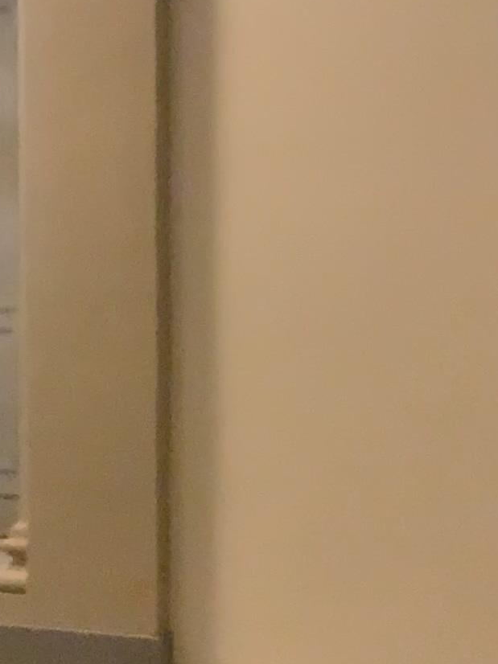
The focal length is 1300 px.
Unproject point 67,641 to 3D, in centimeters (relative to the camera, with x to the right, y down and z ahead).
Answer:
(-46, 79, 329)

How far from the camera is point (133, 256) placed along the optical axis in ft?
10.6

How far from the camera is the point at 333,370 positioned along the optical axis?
10.3 feet

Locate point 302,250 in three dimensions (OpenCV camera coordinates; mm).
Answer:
(130, -198, 3159)

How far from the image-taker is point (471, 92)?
3.01 metres

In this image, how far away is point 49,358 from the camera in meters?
3.34

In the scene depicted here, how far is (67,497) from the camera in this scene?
3310 mm

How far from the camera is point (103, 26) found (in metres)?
3.28

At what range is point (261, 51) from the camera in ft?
10.5

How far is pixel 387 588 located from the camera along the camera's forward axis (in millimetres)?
3066

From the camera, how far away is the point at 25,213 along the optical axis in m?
3.37

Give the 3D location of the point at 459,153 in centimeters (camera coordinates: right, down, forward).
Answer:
(48, -41, 302)
